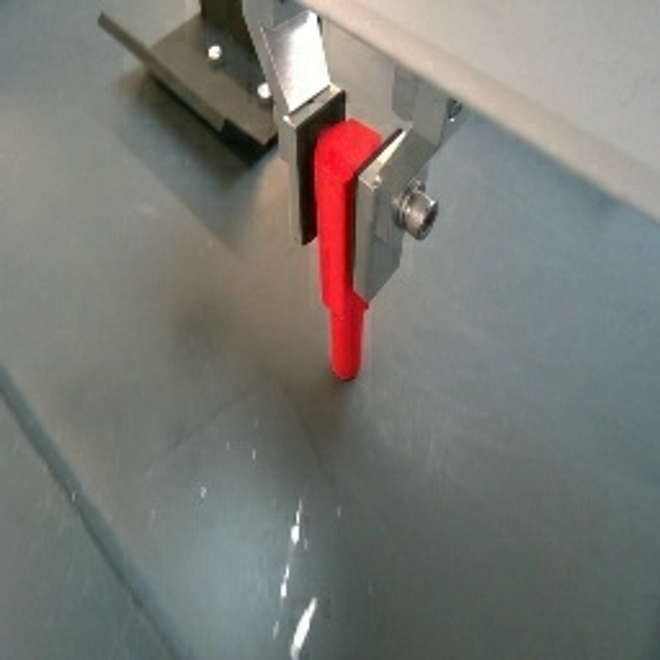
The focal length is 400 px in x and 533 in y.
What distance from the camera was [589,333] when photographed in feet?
0.709

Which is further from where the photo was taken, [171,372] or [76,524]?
[171,372]

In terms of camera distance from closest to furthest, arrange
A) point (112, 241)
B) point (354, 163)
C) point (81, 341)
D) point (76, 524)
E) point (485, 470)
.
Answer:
point (354, 163), point (76, 524), point (485, 470), point (81, 341), point (112, 241)

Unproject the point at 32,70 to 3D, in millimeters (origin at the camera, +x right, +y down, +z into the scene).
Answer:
(-214, -143, 293)

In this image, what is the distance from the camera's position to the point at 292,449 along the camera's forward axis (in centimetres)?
18.9

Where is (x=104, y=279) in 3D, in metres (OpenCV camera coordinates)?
(-0.122, -0.021, 0.224)

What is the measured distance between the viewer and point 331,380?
0.203 m

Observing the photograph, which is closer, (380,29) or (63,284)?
(380,29)

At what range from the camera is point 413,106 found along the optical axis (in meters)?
0.108

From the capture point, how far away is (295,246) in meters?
0.235

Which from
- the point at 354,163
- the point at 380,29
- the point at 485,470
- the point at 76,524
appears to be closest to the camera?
the point at 380,29

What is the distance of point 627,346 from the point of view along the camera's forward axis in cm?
21.4

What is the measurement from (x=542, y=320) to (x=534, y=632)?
117 millimetres

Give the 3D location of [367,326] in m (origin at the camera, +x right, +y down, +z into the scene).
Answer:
(0.024, -0.001, 0.216)

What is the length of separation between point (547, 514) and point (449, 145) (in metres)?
0.181

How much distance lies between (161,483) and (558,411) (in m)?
0.193

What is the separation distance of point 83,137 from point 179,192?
7.9 centimetres

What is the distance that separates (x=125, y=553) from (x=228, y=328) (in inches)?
3.57

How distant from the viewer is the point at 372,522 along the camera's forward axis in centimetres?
17.7

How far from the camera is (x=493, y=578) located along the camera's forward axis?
16.9cm

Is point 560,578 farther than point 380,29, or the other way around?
point 560,578

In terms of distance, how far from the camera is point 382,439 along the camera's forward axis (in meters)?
0.192

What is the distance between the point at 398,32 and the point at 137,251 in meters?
0.197
